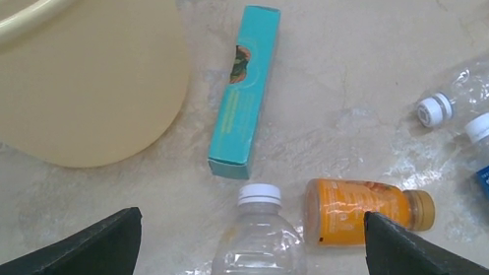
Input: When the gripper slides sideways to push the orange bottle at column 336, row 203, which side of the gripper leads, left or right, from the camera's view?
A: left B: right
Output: B
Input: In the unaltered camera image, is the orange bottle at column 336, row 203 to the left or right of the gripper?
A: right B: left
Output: A
